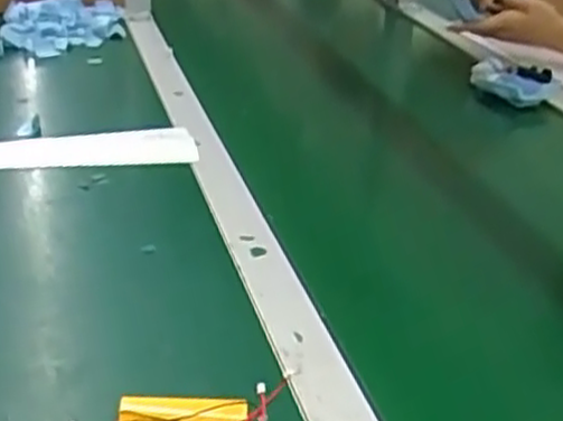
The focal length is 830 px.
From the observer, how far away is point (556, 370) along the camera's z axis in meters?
1.336

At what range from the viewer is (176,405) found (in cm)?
45.0

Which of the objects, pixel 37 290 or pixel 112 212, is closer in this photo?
pixel 37 290

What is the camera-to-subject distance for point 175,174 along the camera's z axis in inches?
31.11

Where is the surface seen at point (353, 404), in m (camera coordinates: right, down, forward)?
(0.043, 0.117, 0.497)

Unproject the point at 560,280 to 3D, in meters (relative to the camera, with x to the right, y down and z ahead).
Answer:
(0.430, 0.109, 1.312)

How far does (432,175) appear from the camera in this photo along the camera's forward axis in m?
1.349

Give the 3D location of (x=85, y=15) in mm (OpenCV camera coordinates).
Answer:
(-290, -288, 1219)

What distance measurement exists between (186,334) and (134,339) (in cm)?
3.4

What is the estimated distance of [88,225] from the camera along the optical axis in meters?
0.686

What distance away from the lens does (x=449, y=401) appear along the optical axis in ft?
4.654

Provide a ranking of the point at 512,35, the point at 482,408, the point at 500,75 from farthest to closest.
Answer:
the point at 482,408, the point at 512,35, the point at 500,75

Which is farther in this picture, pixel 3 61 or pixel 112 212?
pixel 3 61

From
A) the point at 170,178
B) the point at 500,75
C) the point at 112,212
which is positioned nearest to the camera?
the point at 112,212

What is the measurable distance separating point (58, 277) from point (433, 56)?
1.041m

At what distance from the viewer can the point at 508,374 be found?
4.511 ft

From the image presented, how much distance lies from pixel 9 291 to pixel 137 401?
0.578ft

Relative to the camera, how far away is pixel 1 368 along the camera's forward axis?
1.654 ft

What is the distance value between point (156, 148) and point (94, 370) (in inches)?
15.30

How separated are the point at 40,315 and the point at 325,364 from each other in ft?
0.647

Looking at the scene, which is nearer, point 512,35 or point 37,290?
point 37,290

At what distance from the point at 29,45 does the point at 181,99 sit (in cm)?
27.6

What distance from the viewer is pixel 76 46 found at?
3.724 feet
